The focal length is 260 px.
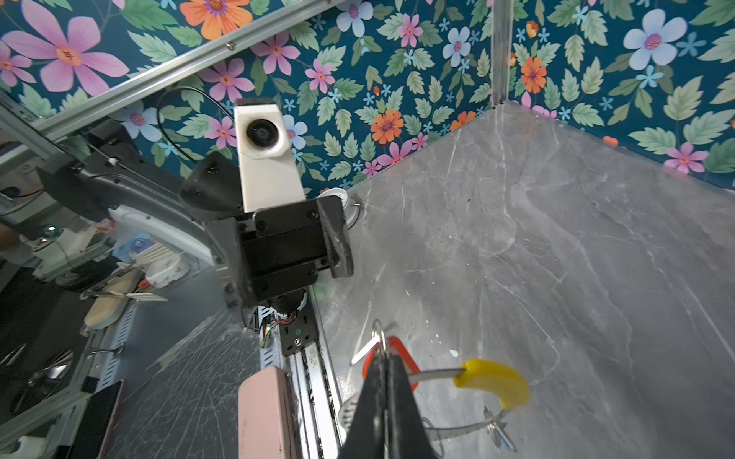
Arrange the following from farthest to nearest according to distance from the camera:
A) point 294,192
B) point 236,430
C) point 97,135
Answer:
1. point 236,430
2. point 97,135
3. point 294,192

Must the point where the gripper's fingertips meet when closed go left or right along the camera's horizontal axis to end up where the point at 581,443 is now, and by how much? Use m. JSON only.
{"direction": "right", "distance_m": 0.230}

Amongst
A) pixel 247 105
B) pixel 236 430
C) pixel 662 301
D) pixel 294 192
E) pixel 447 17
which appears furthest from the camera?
pixel 447 17

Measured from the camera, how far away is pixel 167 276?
2.246 ft

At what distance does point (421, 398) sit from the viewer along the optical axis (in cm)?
37.6

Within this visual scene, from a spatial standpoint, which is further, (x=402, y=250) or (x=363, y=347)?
(x=402, y=250)

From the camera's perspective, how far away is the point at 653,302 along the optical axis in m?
0.366

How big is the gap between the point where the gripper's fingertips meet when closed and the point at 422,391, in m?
0.346

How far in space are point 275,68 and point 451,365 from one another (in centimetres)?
65.8

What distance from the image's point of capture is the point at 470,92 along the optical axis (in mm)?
803

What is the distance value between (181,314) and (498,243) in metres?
0.730

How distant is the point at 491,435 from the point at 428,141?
71.8 centimetres

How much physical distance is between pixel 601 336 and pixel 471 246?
0.732ft

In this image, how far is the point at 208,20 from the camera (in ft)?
1.608

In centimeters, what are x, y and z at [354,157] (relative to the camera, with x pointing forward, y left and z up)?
(77.6, 9.1, 18.1)

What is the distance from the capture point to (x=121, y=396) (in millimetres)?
518

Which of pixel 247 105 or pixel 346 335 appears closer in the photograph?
pixel 247 105

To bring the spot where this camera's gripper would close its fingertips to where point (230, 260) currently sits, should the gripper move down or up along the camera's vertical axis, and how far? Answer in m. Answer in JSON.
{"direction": "up", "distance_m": 0.029}

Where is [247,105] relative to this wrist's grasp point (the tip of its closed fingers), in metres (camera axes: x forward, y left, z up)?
(0.086, 0.095, 0.126)

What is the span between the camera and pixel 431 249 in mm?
530

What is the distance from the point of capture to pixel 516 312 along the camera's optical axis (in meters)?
0.411

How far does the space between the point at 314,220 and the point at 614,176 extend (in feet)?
1.956

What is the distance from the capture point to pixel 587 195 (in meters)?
0.504

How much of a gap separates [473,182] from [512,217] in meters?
0.128

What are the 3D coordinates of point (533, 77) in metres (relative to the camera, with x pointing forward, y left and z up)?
(0.704, -0.400, 0.367)

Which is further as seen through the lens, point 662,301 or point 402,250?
point 402,250

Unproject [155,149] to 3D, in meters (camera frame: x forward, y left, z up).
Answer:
(0.573, 0.513, 0.149)
